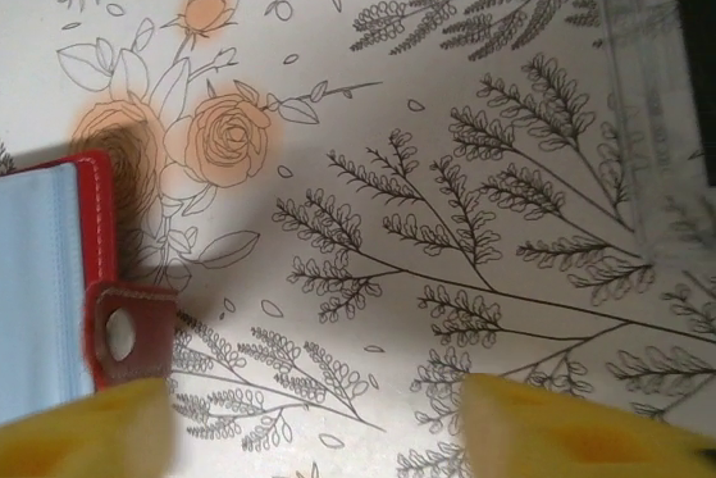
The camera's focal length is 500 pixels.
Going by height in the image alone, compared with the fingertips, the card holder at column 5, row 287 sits higher.
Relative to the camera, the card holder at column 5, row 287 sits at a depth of 14.9 cm.
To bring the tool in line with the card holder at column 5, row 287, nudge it left.
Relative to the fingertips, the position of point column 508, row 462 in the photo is lower.
